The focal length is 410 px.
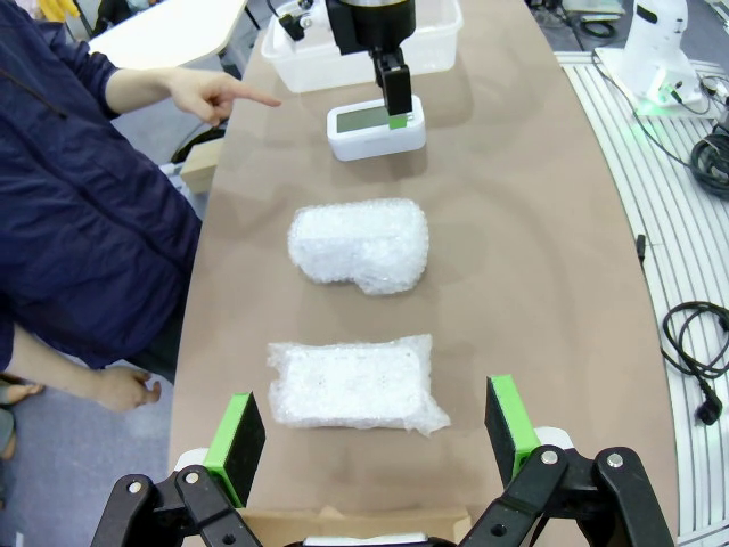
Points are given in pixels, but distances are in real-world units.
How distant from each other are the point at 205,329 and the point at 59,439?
1823mm

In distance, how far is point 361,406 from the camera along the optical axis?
1.257 ft

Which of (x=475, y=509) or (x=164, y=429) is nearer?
(x=475, y=509)

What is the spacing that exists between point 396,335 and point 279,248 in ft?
0.660

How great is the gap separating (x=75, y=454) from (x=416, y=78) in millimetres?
2066

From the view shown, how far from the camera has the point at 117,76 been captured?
51.2 centimetres

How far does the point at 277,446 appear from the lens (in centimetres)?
43.4

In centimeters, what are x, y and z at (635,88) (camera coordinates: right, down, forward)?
(57.5, -41.4, 69.2)

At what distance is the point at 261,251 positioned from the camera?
1.801 feet

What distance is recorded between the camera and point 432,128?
0.584 metres

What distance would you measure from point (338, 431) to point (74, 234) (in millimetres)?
423

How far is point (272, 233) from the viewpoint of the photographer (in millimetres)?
558

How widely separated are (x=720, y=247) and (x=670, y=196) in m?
0.136

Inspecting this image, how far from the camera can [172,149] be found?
214.0 centimetres

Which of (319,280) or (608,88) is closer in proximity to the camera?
(319,280)

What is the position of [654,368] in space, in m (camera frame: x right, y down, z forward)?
(0.325, 0.100, 0.384)

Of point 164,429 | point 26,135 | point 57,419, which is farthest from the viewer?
point 57,419

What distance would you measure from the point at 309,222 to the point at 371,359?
165 mm

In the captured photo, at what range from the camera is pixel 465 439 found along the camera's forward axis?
40.1 centimetres

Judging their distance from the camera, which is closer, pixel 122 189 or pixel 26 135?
pixel 26 135

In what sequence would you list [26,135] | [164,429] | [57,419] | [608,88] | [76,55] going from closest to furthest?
[26,135] → [76,55] → [608,88] → [164,429] → [57,419]

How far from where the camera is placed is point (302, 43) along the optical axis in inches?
28.90

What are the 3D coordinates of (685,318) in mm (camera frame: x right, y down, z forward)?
(495, 59, 511)
